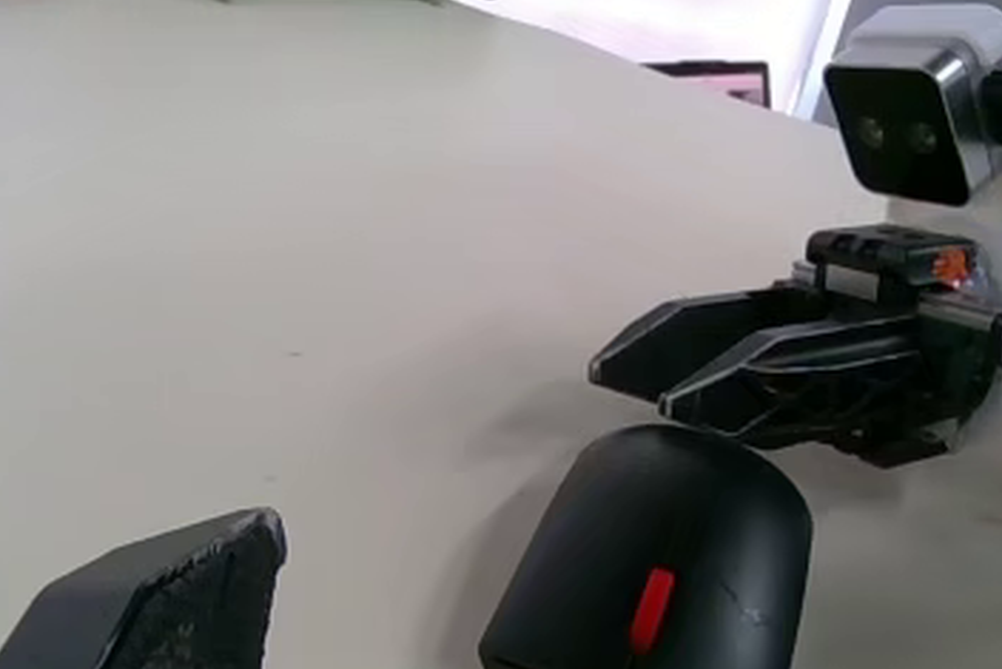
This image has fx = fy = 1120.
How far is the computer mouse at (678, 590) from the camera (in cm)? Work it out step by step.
Actual span ≈ 5.8 cm
Endpoints: (530, 541), (794, 629)
Span in pixels = √((794 − 530)² + (629 − 541)²) = 278 px
Distance = focal length × actual span / span in pixels = 1120 × 5.8 / 278 = 23.4 cm
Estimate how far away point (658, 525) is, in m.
0.237
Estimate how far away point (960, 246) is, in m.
0.291
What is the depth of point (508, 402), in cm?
32.9
